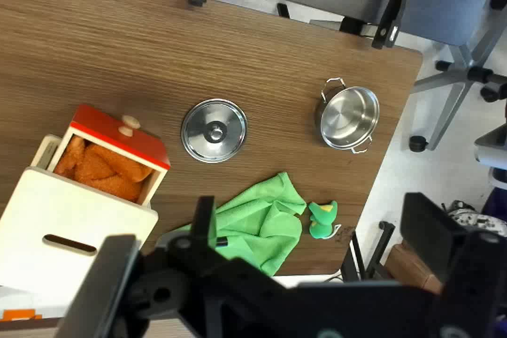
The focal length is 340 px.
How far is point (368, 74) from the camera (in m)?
0.543
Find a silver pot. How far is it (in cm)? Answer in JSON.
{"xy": [349, 117], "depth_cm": 55.9}
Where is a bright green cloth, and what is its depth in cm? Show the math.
Position in the image: (262, 220)
Edge pixels: (226, 203), (301, 233)
Span in pixels = sqrt((301 - 226)**2 + (233 - 203)**2) = 81 px
Actual span ~ 14.3 cm
Distance = focal length * actual span / span in pixels = 340 * 14.3 / 81 = 60.0 cm
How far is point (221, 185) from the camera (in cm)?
54.8
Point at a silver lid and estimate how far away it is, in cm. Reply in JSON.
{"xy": [215, 131], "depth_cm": 50.4}
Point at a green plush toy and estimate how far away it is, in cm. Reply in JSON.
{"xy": [323, 219], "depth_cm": 63.6}
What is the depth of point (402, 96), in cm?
58.2
